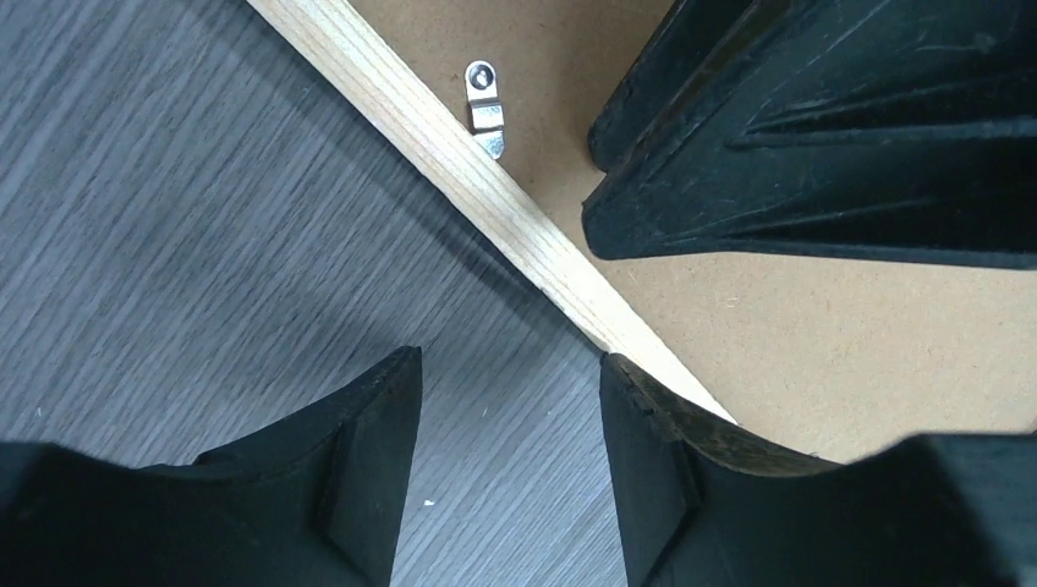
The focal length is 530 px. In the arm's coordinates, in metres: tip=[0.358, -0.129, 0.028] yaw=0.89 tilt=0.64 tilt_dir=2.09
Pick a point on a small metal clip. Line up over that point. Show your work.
Small metal clip: pixel (481, 76)
Going straight down, the gripper lands at: (498, 344)
Gap right in the image ≈ -0.006 m
Gap up in the image ≈ 0.075 m
Image right, in the arm's axes = (cos(yaw), sin(yaw)) = (cos(0.89), sin(0.89)) = (0.629, 0.777)
Image up, in the arm's axes = (-sin(yaw), cos(yaw)) = (-0.777, 0.629)
Move = gap right × image right + gap up × image up = -0.006 × (0.629, 0.777) + 0.075 × (-0.777, 0.629) = (-0.062, 0.043) m
Goal = tip + move = (0.358, -0.129) + (-0.062, 0.043) = (0.296, -0.086) m
Distance to move = √((-0.062)² + 0.043²) = 0.075 m
Lined up before moving (within 0.02 m)? 0.075 ≥ 0.02, so no
